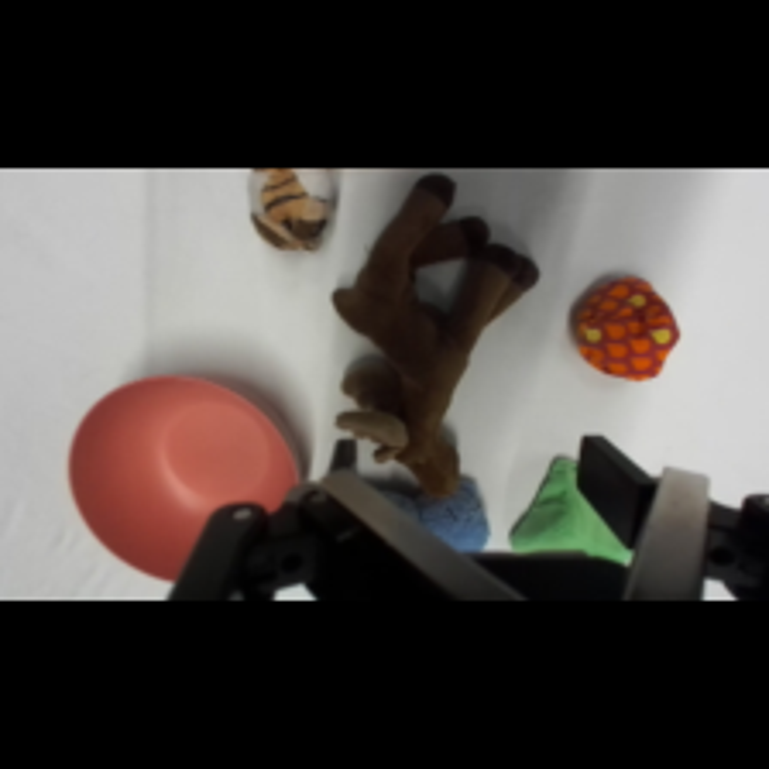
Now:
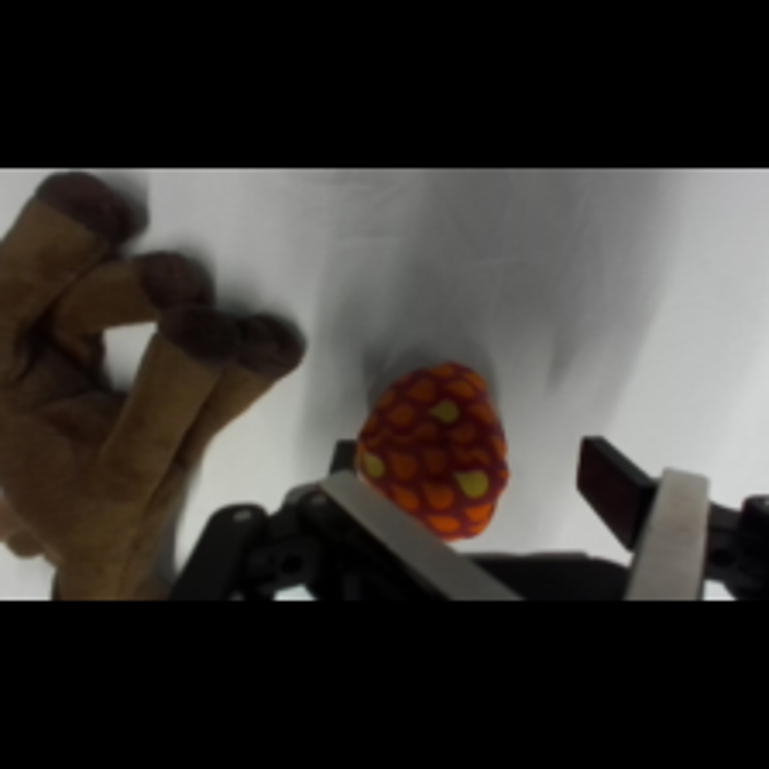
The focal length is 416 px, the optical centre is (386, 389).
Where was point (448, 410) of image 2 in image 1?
[638, 299]
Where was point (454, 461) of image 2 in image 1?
[648, 325]
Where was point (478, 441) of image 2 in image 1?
[662, 312]
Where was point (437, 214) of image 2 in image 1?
[621, 188]
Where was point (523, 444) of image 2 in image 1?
hidden
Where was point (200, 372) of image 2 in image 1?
[505, 278]
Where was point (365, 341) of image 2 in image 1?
[572, 268]
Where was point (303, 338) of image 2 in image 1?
[534, 267]
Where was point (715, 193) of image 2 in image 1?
out of view
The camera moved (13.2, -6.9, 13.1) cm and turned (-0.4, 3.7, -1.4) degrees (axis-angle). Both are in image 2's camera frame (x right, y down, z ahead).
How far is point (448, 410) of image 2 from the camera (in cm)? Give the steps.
In image 1: (638, 299)
Lens distortion: small
Without the rotation = (638, 299) rotated by (0.4, -3.7, 1.4) degrees = (605, 305)
Disparity in x = 605 - 448 = 157 px
Pixels from centre = 605 - 386 = 219 px
Depth = (focal length * move right - pixels from centre * move ahead) / disparity = (416 * 13.2 - 219 * 13.1) / 157 = (5491.2 - 2868.9) / 157 = 2622.3 / 157 = 16.7 cm
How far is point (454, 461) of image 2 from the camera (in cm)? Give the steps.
In image 1: (648, 325)
Lens distortion: small
Without the rotation = (648, 325) rotated by (0.4, -3.7, 1.4) degrees = (614, 330)
Disparity in x = 614 - 454 = 160 px
Pixels from centre = 614 - 386 = 228 px
Depth = (focal length * move right - pixels from centre * move ahead) / disparity = (416 * 13.2 - 228 * 13.1) / 160 = (5491.2 - 2986.8) / 160 = 2504.4 / 160 = 15.7 cm
